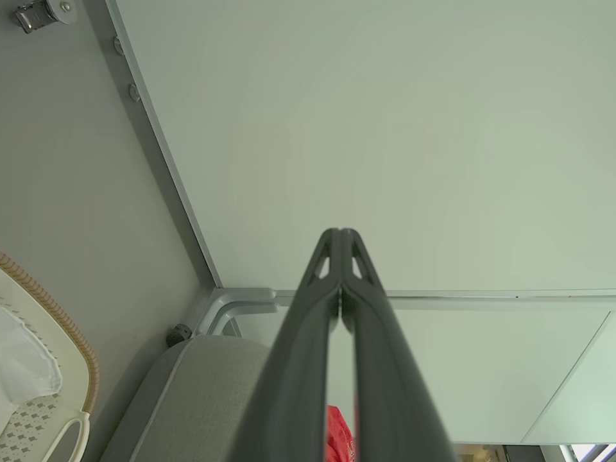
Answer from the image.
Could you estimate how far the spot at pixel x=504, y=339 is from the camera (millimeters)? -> Somewhere near 860 mm.
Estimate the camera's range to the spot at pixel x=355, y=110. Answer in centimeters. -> 66 cm, roughly.
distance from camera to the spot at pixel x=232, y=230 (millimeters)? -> 845 mm from the camera.
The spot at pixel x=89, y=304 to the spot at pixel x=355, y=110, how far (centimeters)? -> It comes to 66 cm.
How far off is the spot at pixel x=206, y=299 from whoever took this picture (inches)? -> Roughly 40 in.
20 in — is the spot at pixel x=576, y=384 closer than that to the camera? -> No.
